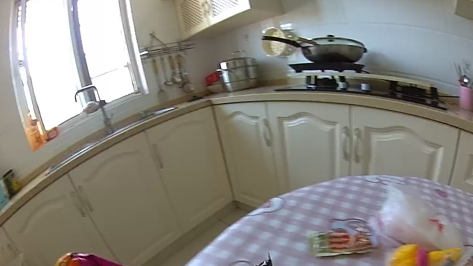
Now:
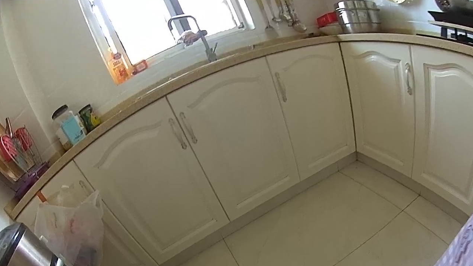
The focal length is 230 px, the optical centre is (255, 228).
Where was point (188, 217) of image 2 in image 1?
out of view
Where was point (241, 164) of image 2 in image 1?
[130, 225]
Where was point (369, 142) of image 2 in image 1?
[243, 191]
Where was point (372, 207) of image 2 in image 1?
hidden
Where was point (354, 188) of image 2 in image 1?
hidden
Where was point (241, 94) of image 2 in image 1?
[125, 166]
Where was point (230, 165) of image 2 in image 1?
[121, 227]
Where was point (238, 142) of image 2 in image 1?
[125, 208]
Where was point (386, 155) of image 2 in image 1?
[258, 200]
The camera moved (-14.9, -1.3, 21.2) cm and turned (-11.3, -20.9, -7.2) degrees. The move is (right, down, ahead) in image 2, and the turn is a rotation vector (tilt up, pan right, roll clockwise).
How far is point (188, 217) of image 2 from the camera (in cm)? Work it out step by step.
Same point in image 1: out of view, so can't triangulate
Depth by eye ≈ 100.0 cm
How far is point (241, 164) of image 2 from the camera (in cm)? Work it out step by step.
Same point in image 1: (130, 225)
Lens distortion: too large to triangulate
Depth by eye ≈ 96.6 cm
